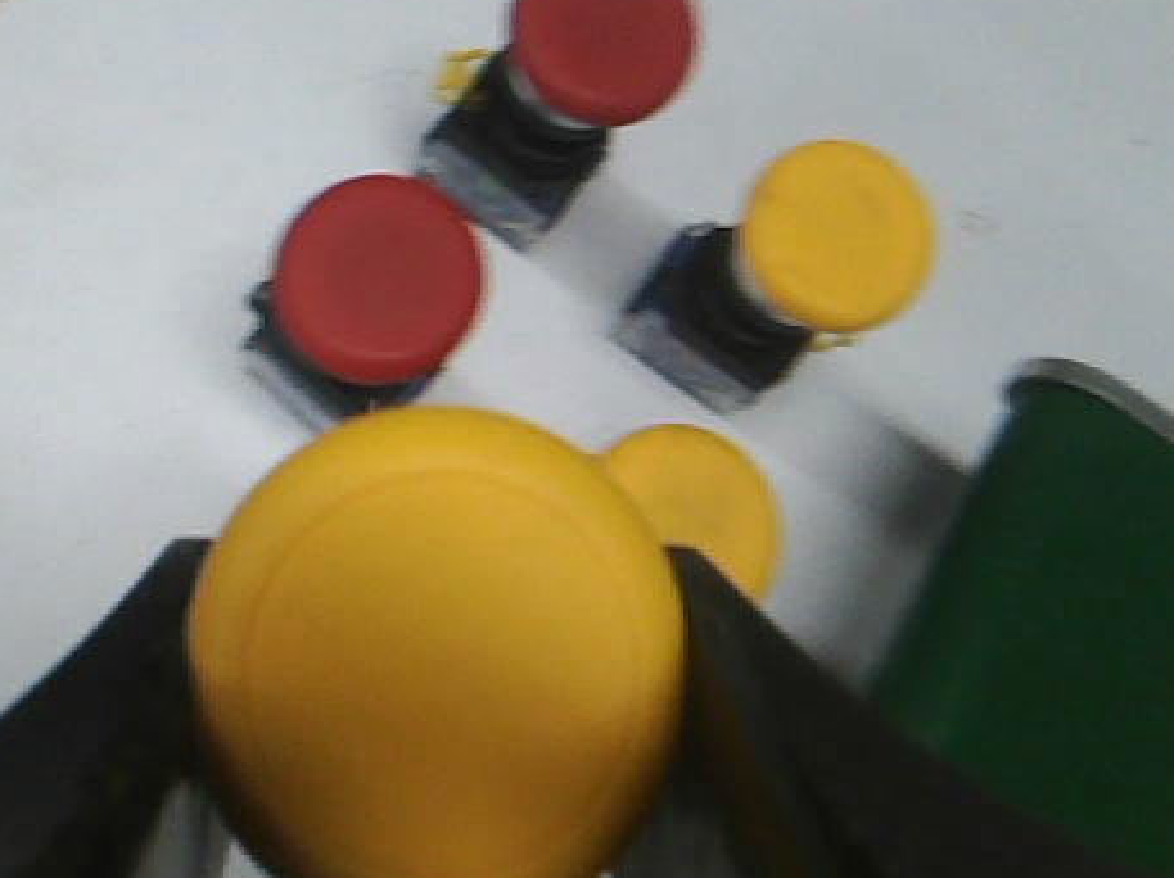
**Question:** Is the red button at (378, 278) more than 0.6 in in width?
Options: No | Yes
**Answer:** Yes

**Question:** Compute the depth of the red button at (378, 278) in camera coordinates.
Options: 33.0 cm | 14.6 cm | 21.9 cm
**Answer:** 21.9 cm

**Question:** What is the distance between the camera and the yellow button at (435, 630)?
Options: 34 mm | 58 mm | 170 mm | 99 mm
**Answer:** 99 mm

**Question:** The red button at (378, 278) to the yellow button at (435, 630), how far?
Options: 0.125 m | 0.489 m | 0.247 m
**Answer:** 0.125 m

